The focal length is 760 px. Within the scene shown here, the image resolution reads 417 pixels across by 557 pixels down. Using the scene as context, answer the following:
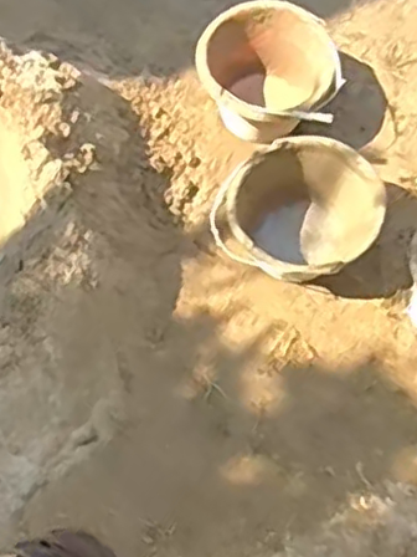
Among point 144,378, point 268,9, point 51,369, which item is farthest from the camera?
point 268,9

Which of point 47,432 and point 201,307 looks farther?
point 201,307

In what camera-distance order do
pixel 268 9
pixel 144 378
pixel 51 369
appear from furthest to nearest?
pixel 268 9 > pixel 144 378 > pixel 51 369

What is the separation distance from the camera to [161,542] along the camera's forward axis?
1426 mm

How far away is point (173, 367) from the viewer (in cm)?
155.1

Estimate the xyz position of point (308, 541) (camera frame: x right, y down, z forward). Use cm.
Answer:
(19.0, 50.2, 145.6)

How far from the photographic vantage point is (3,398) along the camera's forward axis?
52.03 inches

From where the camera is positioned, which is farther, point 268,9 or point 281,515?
point 268,9

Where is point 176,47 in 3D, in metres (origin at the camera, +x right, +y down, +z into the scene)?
(-0.085, -0.593, 1.996)

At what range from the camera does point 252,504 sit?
4.826 feet

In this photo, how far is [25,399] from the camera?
4.418 feet

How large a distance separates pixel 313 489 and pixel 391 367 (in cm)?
30.8

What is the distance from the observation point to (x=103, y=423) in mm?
1477

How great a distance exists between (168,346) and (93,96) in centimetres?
58.8

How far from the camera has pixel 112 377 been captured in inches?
58.99

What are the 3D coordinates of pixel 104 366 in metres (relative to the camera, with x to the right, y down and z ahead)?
(-0.204, 0.172, 1.475)

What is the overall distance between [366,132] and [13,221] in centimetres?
85.3

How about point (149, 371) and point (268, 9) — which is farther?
point (268, 9)

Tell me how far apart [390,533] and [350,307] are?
46.6 cm

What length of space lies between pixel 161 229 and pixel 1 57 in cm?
48.7

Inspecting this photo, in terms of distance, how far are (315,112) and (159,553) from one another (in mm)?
949

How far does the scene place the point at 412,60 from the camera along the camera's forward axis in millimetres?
1926

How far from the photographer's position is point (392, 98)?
1876 mm
